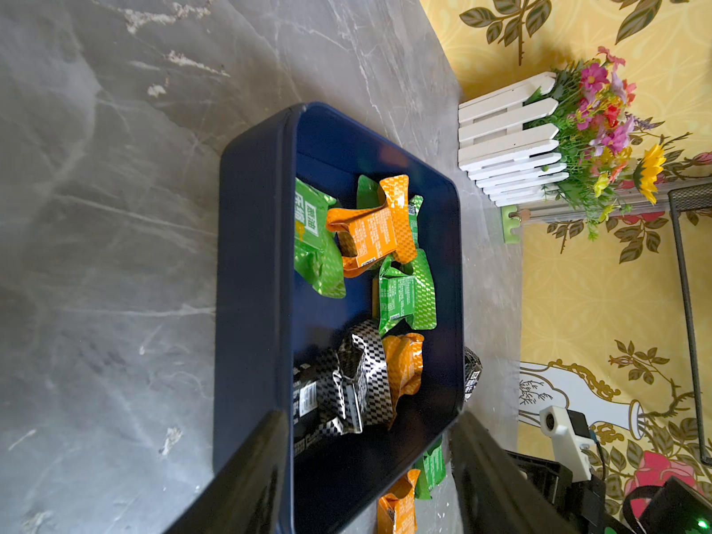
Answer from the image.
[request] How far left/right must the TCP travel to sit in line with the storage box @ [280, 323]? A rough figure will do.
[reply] Left: 3 cm
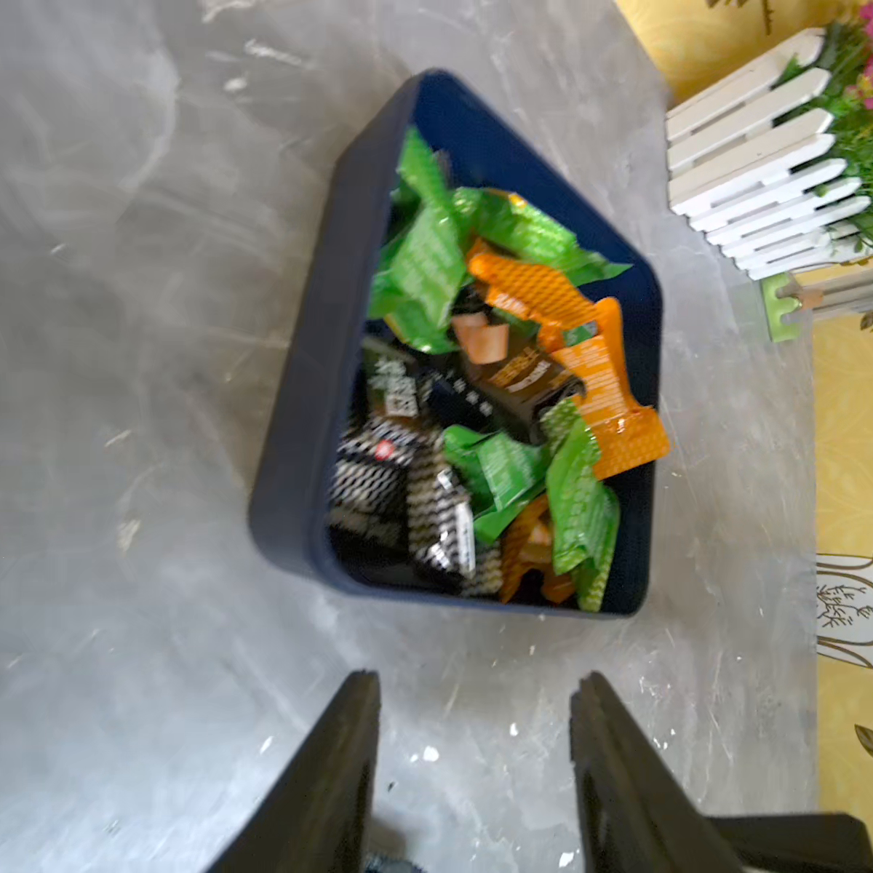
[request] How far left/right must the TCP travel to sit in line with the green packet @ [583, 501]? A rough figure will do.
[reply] Right: 6 cm
